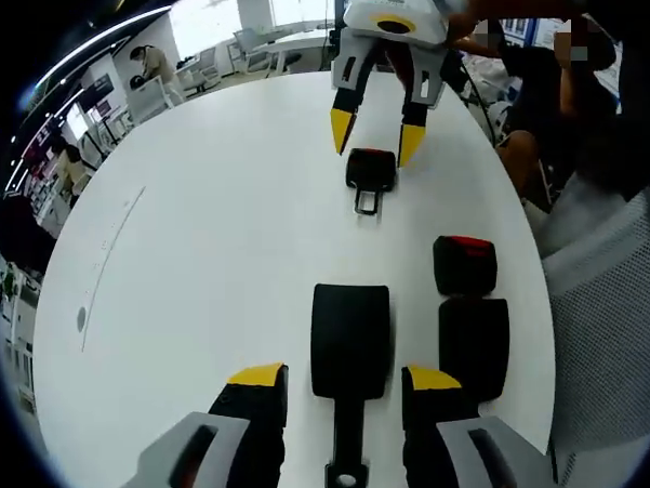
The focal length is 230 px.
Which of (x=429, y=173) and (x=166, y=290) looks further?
(x=429, y=173)

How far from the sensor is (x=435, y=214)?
0.206m

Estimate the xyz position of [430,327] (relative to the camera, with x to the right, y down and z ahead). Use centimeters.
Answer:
(8.1, 6.3, 15.4)

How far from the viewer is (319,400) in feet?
0.445

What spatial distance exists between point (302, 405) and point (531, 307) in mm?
220

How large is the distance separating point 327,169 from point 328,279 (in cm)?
13.2

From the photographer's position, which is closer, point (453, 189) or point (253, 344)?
point (253, 344)

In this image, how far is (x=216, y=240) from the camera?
0.705 feet

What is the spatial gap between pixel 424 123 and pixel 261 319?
22.5cm

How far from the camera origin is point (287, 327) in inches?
6.55

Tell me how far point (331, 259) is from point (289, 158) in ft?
0.490

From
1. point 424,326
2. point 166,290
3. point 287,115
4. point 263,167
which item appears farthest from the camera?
point 287,115

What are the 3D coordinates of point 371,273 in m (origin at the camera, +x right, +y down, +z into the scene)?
(0.038, 0.024, 0.182)

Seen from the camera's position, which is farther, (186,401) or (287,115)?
(287,115)

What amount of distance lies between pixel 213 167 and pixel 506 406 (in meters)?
0.425

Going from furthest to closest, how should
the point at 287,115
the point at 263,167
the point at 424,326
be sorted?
the point at 287,115
the point at 263,167
the point at 424,326

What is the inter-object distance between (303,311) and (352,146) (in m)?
0.207

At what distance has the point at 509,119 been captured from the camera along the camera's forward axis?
2.271 feet

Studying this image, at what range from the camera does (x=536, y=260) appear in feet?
0.549

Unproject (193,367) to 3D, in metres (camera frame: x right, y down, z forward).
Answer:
(-0.116, 0.103, 0.153)

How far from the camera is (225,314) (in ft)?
0.576

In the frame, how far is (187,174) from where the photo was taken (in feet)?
0.936

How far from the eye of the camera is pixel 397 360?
0.476 feet
